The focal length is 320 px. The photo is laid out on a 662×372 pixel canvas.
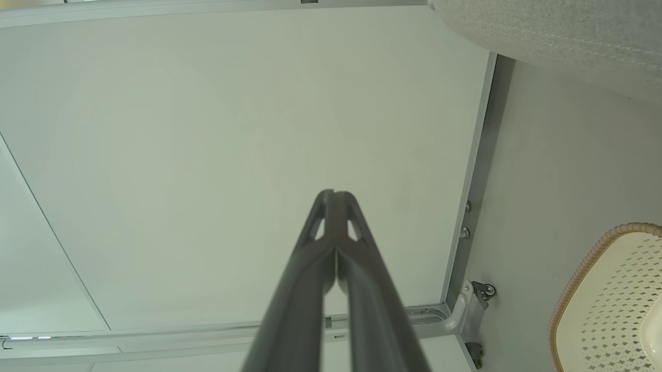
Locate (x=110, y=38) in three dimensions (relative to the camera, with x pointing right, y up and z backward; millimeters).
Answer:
(-465, 312, -632)

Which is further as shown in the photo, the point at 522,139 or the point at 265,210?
the point at 265,210

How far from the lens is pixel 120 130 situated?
72.9 cm

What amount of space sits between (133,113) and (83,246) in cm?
46.2

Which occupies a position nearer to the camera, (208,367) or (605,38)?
(605,38)

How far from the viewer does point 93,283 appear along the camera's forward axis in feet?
3.15

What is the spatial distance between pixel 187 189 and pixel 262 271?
34.5 centimetres

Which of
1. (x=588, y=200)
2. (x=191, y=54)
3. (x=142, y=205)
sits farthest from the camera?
(x=142, y=205)

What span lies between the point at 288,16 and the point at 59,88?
536 mm

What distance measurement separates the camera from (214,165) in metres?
0.80

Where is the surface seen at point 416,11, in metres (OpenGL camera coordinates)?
(0.182, 0.370, -0.656)

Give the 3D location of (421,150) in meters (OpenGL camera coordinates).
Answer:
(0.236, 0.093, -0.822)

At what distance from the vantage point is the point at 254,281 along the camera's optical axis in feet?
3.30

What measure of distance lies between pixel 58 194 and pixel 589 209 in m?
1.21

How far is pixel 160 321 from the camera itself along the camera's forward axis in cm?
106.6

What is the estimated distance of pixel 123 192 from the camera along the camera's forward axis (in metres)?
0.81

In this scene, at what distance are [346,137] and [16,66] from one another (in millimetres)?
750

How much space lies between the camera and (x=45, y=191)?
78.9cm

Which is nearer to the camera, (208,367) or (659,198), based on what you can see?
(659,198)

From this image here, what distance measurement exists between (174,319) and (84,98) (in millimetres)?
756

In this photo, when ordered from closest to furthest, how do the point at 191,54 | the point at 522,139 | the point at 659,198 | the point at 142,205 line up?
the point at 659,198 → the point at 191,54 → the point at 522,139 → the point at 142,205

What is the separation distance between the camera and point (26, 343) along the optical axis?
1009 millimetres

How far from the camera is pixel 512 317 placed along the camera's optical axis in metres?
0.84
